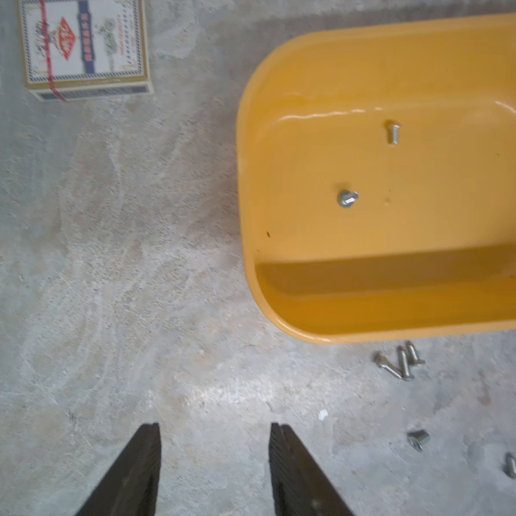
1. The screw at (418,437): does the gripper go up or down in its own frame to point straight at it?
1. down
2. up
1
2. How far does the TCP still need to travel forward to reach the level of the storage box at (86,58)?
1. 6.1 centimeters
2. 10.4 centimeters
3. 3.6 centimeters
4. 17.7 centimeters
4
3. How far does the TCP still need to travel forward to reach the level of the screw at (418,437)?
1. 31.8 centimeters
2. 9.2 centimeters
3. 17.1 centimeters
2
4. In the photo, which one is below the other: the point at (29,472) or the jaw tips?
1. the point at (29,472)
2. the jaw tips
1
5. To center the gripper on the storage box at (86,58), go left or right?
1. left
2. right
1
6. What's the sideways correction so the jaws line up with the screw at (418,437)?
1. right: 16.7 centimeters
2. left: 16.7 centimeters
1
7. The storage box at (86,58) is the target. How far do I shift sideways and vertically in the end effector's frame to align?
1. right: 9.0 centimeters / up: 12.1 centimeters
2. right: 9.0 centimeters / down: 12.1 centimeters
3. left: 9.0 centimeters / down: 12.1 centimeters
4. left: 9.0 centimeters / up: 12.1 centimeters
4
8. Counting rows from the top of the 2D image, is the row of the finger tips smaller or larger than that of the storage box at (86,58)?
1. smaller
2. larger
2
